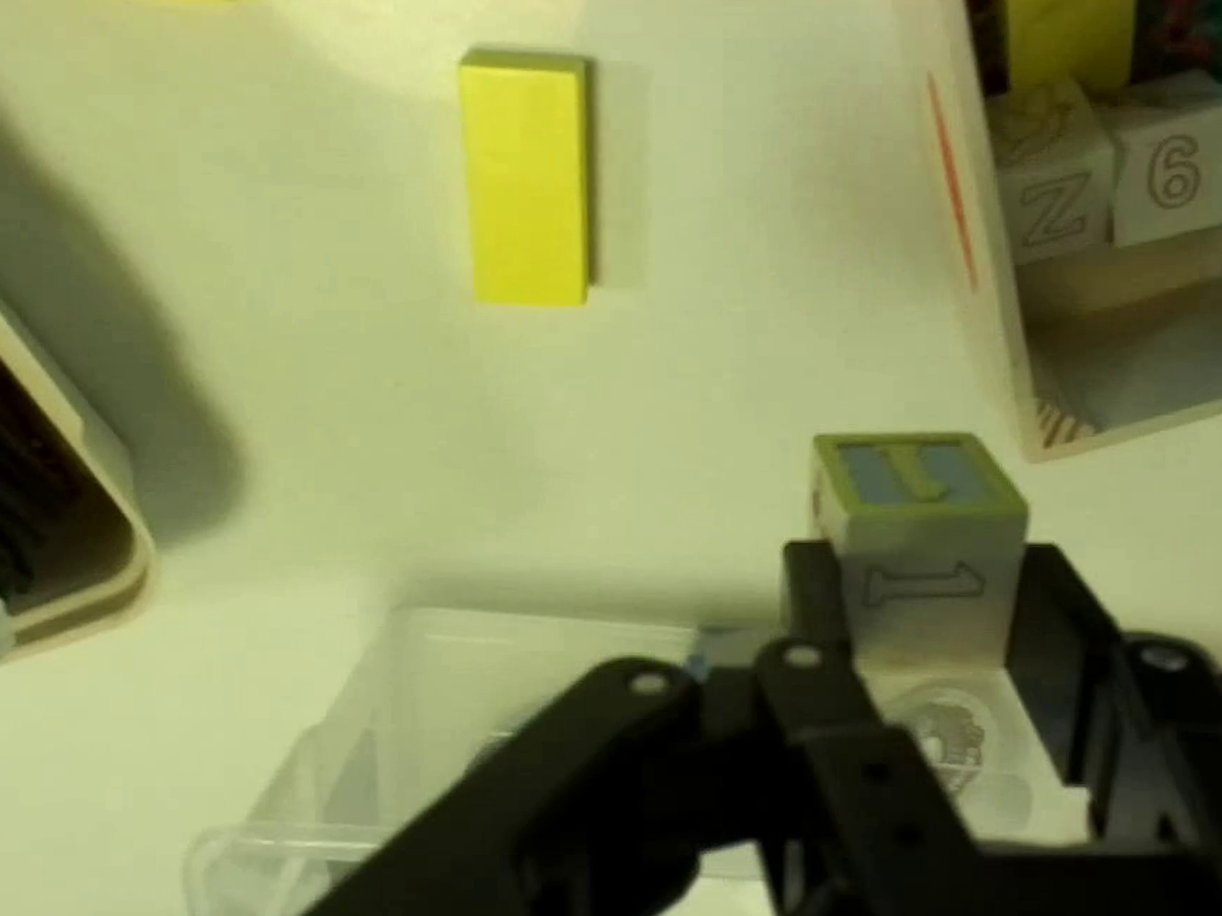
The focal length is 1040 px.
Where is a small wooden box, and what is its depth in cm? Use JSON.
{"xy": [997, 319], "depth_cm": 23.5}
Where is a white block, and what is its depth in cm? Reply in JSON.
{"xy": [927, 559], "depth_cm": 15.9}
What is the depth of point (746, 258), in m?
0.286
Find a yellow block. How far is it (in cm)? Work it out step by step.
Position in the image: (526, 185)
Endpoints: (524, 53), (529, 305)
Size in pixels = √((529 - 524)² + (305 - 53)²) = 252 px
Actual size ≈ 6.1 cm
Depth = focal length · actual size / size in pixels = 1040 · 6.1 / 252 = 25.2 cm
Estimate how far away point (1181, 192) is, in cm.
24.6
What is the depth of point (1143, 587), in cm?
36.1
